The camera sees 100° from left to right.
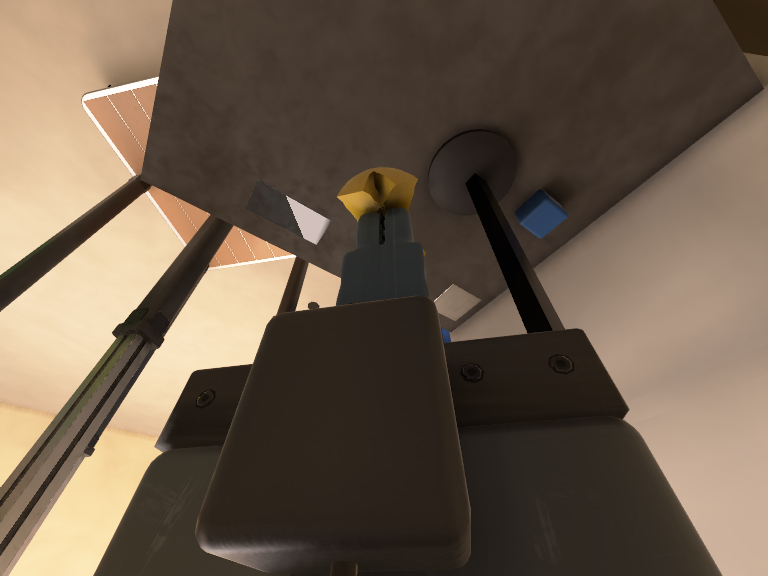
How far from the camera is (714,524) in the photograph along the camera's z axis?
296 mm

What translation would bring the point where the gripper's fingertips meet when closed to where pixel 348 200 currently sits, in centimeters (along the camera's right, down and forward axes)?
(-1.8, -1.4, -1.2)

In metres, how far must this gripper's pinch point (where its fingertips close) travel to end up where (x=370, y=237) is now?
0.027

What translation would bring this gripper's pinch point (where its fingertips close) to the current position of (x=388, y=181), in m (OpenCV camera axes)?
(0.000, -0.019, -0.020)

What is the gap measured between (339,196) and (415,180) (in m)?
0.035

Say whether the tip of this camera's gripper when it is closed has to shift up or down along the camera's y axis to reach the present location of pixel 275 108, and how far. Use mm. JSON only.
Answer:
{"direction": "up", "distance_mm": 215}

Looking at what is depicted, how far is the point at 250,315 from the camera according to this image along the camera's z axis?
1969 mm

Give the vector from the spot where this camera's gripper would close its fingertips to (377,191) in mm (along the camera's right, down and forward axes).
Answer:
(-5, -17, -15)

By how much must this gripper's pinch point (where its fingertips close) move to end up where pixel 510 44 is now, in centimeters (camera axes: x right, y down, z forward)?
(14.9, -26.5, 22.9)

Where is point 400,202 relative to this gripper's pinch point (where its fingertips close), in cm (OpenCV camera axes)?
(0.6, -1.3, -0.9)

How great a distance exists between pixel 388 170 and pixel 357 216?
25mm

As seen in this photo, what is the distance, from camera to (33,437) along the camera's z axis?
8.796 ft

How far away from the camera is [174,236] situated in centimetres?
158.5

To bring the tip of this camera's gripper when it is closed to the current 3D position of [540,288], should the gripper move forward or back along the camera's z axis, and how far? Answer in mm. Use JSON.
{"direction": "forward", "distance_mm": 143}

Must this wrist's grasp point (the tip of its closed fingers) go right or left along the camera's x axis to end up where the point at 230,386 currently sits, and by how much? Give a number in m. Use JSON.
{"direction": "left", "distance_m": 0.038}

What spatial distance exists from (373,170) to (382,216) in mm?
20

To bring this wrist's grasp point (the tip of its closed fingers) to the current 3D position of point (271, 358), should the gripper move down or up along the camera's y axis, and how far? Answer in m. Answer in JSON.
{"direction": "down", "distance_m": 0.037}

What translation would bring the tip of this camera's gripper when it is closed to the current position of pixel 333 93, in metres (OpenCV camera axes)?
(-0.068, -0.228, 0.264)

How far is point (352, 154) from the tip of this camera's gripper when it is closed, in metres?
0.363

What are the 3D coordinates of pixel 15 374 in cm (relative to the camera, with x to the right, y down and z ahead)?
(-275.8, 64.7, 241.8)
